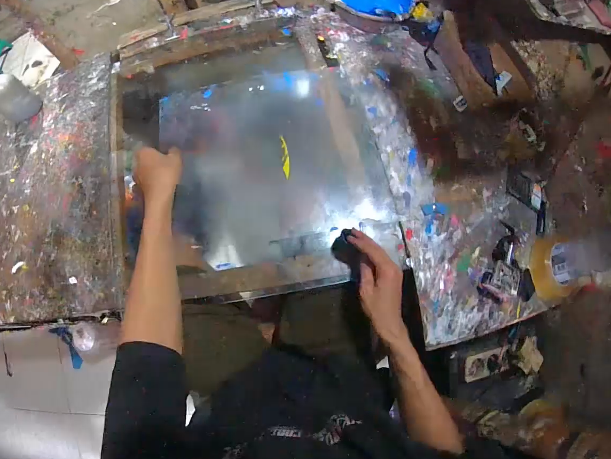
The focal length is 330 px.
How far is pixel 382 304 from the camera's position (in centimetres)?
43.5

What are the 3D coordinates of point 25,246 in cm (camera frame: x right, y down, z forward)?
(-56.0, 2.1, 48.9)

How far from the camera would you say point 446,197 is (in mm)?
549

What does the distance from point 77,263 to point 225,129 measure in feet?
1.22

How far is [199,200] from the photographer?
0.54 meters

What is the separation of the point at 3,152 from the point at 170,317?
0.66 meters

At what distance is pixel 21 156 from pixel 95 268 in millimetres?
372

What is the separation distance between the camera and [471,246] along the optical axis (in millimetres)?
525

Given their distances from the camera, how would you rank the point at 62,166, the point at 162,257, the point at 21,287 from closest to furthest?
1. the point at 162,257
2. the point at 21,287
3. the point at 62,166

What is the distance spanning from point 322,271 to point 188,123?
36.4 centimetres

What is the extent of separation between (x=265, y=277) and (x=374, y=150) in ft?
0.95

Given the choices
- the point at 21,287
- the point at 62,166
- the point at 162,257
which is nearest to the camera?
the point at 162,257

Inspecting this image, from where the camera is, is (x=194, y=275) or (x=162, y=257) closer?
(x=162, y=257)

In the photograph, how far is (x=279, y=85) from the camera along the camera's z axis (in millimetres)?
587

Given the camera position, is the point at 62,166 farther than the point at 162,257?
Yes

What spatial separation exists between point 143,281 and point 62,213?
323mm

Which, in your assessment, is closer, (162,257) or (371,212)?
(162,257)

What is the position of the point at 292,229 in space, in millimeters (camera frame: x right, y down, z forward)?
(-21, 0, 527)

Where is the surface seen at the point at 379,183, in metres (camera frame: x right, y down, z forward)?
(0.129, -0.079, 0.552)

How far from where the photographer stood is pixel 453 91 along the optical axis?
60.0cm

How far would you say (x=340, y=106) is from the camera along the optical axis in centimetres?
58.0

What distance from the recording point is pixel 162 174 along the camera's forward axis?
430 millimetres

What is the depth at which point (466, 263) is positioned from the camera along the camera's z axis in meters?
0.52
